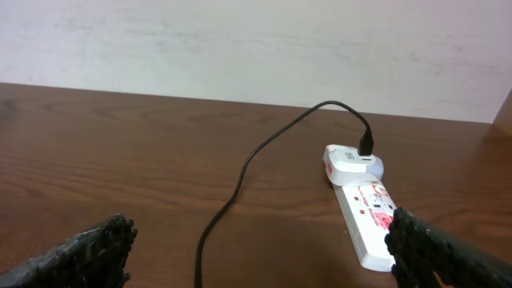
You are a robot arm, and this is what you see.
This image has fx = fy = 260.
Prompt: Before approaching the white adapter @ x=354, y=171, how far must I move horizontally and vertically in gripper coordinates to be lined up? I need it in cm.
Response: Right 12.5 centimeters, then down 9.6 centimeters

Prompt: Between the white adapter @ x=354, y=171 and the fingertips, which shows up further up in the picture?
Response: The white adapter @ x=354, y=171

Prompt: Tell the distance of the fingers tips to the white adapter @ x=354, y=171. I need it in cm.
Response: Around 26.2 centimeters

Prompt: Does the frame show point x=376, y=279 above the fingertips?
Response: No

